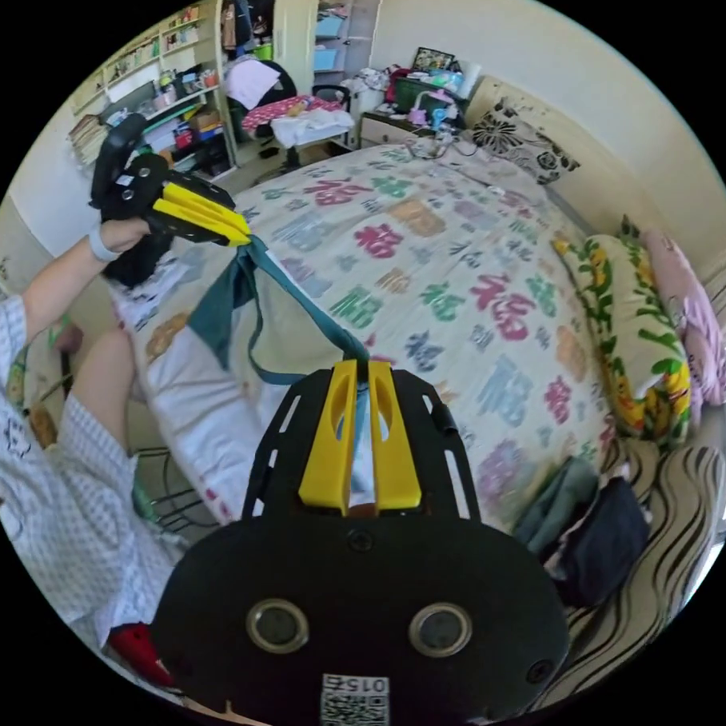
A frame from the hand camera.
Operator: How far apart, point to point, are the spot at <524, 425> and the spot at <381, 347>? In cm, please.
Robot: 43.1
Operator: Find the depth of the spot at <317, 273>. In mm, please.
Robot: 566
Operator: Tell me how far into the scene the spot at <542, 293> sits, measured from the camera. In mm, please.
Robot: 648
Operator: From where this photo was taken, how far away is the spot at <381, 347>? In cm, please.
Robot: 50.9
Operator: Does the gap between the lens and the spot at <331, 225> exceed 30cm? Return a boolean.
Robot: True
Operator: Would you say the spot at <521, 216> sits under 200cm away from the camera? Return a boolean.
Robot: True
